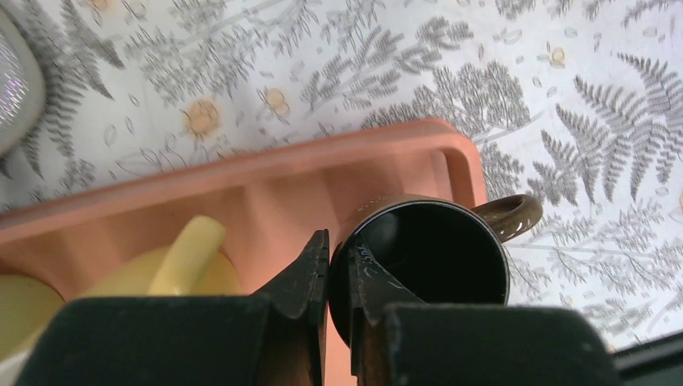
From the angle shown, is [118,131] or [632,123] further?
[632,123]

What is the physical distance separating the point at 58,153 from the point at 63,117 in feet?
0.073

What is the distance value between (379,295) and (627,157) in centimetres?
24.5

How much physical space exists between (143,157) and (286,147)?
3.42 inches

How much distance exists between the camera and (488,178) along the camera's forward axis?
22.9 cm

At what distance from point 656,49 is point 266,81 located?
0.797ft

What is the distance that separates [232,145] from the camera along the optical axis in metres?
0.211

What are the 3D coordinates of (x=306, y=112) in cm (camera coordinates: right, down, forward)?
(-2.2, -5.1, 20.9)

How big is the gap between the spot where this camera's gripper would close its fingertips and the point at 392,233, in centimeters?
2.9

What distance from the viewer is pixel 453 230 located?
139 mm

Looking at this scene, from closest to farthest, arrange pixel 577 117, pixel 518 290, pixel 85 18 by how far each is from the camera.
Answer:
pixel 85 18
pixel 577 117
pixel 518 290

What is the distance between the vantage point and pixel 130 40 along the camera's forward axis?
19.1 cm

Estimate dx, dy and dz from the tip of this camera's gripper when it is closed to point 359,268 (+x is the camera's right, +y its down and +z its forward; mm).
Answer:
(7, 2, -48)

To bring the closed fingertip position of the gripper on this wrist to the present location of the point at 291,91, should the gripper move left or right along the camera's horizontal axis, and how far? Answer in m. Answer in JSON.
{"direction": "left", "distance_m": 0.028}

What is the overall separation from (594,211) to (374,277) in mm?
225

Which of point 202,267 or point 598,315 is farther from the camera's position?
point 598,315

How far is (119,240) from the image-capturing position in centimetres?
20.9

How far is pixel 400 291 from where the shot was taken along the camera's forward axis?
8.5 cm

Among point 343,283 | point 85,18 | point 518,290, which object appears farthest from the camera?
point 518,290

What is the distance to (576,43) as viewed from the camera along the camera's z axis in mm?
210

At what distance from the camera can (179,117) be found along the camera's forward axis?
0.670 feet

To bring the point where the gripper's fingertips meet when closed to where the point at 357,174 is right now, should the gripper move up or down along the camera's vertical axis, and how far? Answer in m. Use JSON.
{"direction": "up", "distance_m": 0.032}

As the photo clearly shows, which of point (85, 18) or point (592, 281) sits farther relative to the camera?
point (592, 281)

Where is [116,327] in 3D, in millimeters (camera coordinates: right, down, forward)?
(-21, 12, 32)

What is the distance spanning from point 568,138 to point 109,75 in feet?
0.934

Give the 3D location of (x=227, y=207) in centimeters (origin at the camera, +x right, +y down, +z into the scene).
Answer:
(-6.9, 0.7, 20.6)

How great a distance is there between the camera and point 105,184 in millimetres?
212
